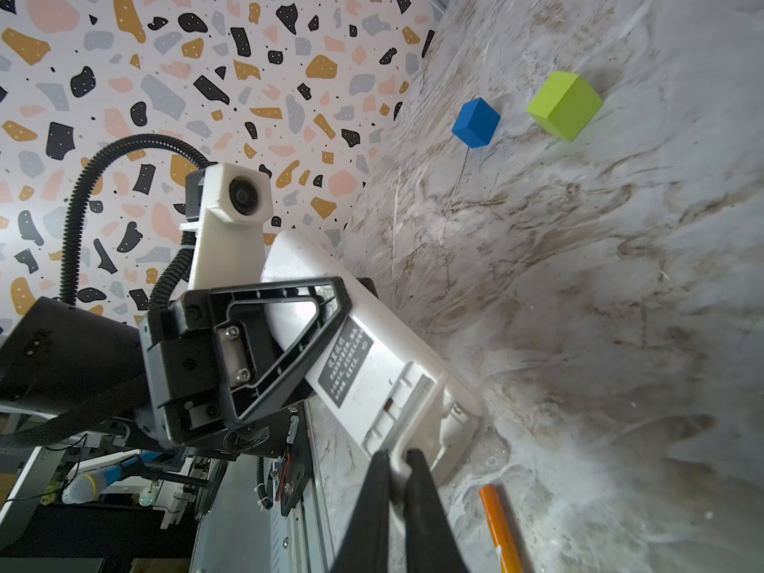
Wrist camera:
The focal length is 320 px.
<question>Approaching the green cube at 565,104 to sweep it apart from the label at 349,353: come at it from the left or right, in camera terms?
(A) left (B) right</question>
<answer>(A)</answer>
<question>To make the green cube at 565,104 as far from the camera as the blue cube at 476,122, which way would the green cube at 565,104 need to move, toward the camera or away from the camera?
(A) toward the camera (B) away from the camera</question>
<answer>(B)</answer>
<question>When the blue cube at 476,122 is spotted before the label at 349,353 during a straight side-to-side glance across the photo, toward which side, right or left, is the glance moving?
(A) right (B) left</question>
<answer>(B)</answer>
